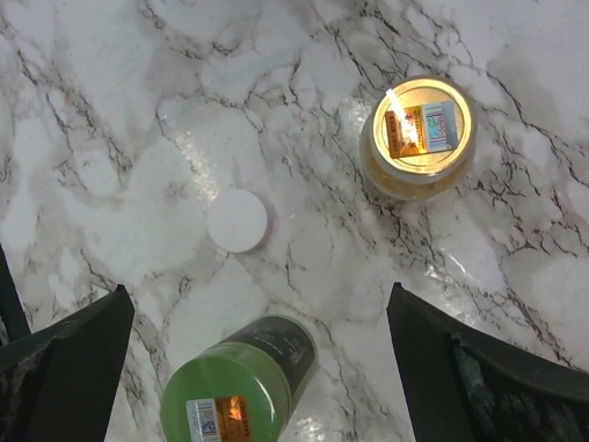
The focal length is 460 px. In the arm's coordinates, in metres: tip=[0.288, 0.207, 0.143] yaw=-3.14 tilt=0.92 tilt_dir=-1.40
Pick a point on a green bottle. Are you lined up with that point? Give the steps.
Green bottle: pixel (228, 404)
Spot straight below the gripper: (311, 282)
Error right in the picture ≈ -0.018 m
Error up in the picture ≈ -0.042 m
Picture right, in the arm's axes = (cos(yaw), sin(yaw)) = (cos(-3.14), sin(-3.14)) = (-1.000, -0.002)
Picture up, in the arm's axes = (-sin(yaw), cos(yaw)) = (0.002, -1.000)
Move = error right × picture right + error up × picture up = -0.018 × (-1.000, -0.002) + (-0.042) × (0.002, -1.000) = (0.018, 0.042) m
New position = tip + move = (0.288, 0.207) + (0.018, 0.042) = (0.306, 0.249) m
Length of the move = √(0.018² + 0.042²) = 0.046 m
Lined up (within 0.02 m)? 0.046 ≥ 0.02, so no
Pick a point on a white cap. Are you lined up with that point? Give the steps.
White cap: pixel (235, 215)
Spot straight below the gripper: (311, 282)
Error right in the picture ≈ -0.044 m
Error up in the picture ≈ 0.041 m
Picture right, in the arm's axes = (cos(yaw), sin(yaw)) = (cos(-3.14), sin(-3.14)) = (-1.000, -0.002)
Picture up, in the arm's axes = (-sin(yaw), cos(yaw)) = (0.002, -1.000)
Move = error right × picture right + error up × picture up = -0.044 × (-1.000, -0.002) + 0.041 × (0.002, -1.000) = (0.044, -0.041) m
New position = tip + move = (0.288, 0.207) + (0.044, -0.041) = (0.332, 0.166) m
Length of the move = √(0.044² + (-0.041)²) = 0.060 m
Lined up (within 0.02 m)? 0.060 ≥ 0.02, so no
